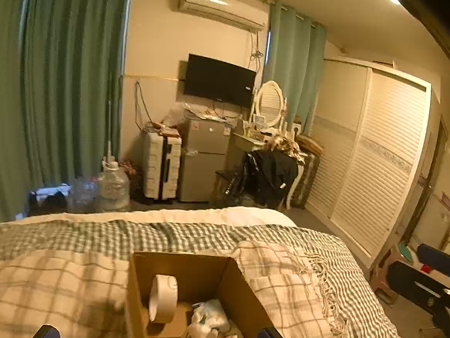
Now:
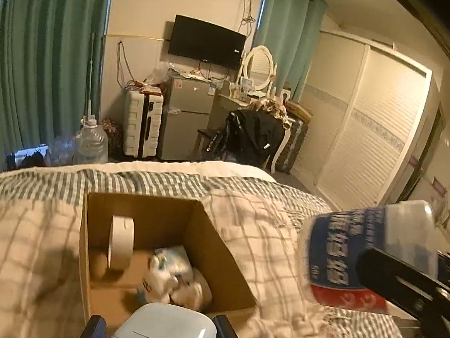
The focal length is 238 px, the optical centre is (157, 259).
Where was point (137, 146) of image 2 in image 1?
[157, 188]
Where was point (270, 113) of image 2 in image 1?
[284, 151]
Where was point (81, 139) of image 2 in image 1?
[103, 181]
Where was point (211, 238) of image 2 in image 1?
[244, 291]
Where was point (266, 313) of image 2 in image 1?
out of view
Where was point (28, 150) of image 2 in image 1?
[49, 189]
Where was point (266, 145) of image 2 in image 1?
[282, 185]
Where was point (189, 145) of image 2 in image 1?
[207, 187]
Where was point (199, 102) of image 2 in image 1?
[215, 143]
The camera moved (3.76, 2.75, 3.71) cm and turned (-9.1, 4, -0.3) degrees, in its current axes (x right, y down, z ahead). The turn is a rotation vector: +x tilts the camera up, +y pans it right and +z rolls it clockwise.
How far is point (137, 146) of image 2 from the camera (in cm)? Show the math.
Same point in image 1: (157, 188)
Lens distortion: too large to triangulate
Estimated depth ≈ 185.1 cm
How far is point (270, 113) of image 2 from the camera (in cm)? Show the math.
Same point in image 1: (284, 151)
Lens distortion: too large to triangulate
Estimated depth ≈ 118.7 cm
